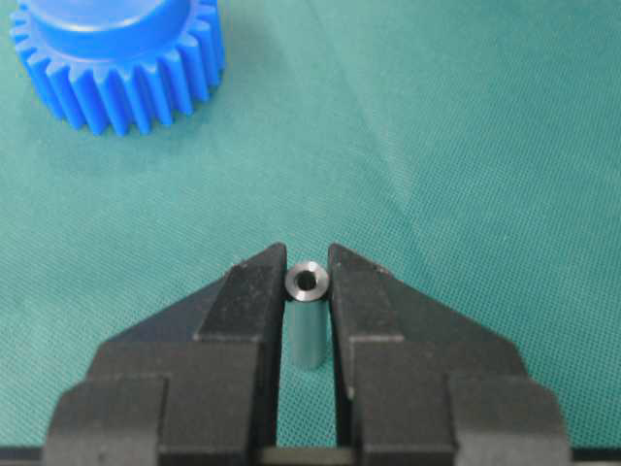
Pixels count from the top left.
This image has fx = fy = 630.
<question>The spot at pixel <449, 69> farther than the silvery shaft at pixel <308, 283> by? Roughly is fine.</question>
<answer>0.12 meters.</answer>
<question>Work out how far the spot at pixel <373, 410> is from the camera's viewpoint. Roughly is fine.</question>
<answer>0.08 meters.</answer>
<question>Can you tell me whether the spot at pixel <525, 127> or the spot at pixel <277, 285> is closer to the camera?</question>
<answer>The spot at pixel <277, 285>.</answer>
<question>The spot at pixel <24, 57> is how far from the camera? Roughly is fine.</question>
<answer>0.24 meters.</answer>
